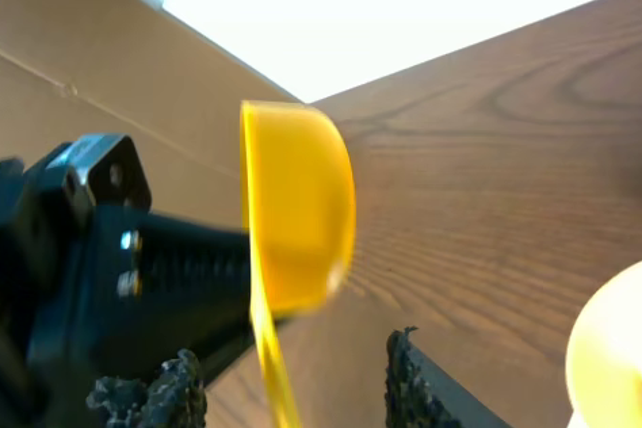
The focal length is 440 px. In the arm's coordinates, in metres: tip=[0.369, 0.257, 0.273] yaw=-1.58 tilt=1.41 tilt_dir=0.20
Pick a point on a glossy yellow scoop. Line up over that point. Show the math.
Glossy yellow scoop: pixel (297, 171)
Spot straight below the gripper: below the picture
Gap right in the picture ~ 0.019 m
Gap up in the picture ~ 0.057 m
Picture right, in the arm's axes = (cos(yaw), sin(yaw)) = (cos(-1.58), sin(-1.58)) = (-0.009, -1.000)
Picture up, in the arm's axes = (-sin(yaw), cos(yaw)) = (1.000, -0.009)
Move = gap right * picture right + gap up * picture up = 0.019 * (-0.009, -1.000) + 0.057 * (1.000, -0.009) = (0.057, -0.020) m
Goal = tip + move = (0.369, 0.257) + (0.057, -0.020) = (0.426, 0.237) m
Distance to move = sqrt(0.057**2 + (-0.020)**2) = 0.060 m
Lined up before moving (within 0.02 m)? 0.060 >= 0.02, so no
